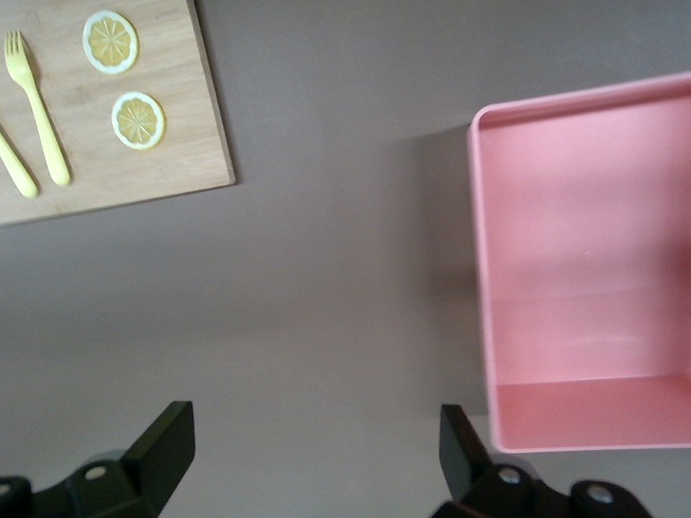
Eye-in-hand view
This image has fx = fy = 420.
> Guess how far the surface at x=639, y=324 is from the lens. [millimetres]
455 millimetres
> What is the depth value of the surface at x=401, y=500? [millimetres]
560 millimetres
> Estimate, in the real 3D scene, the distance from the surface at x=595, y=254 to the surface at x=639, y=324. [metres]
0.098 metres
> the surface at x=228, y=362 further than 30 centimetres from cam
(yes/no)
yes
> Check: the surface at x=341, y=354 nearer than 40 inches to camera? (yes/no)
yes
